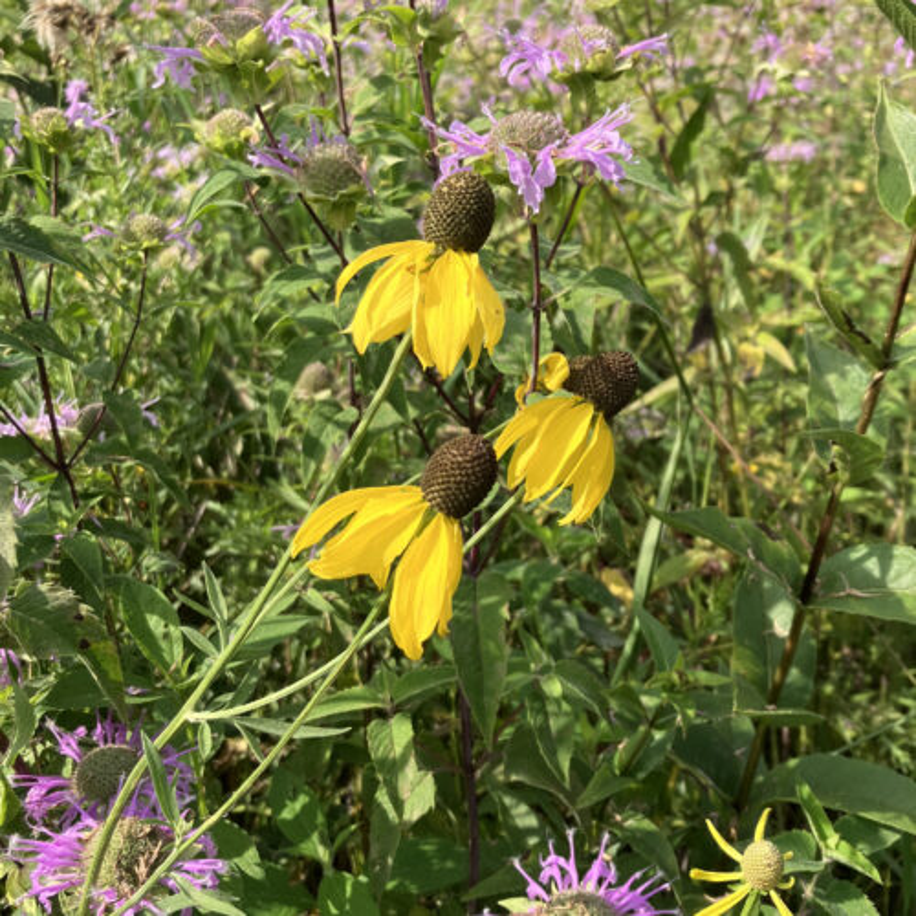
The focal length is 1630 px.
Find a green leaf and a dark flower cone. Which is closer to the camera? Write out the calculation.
Green leaf: pixel (482, 647), depth ≈ 42.9 cm
Dark flower cone: pixel (458, 475), depth ≈ 35.8 cm
Compare the depths: 35.8 < 42.9
Answer: dark flower cone
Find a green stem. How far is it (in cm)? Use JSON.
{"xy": [237, 636], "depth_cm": 35.3}
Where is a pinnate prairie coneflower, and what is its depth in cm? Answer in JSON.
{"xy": [407, 537], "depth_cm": 36.1}
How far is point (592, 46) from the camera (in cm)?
47.7
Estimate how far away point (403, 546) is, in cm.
36.2
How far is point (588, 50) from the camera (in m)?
0.477
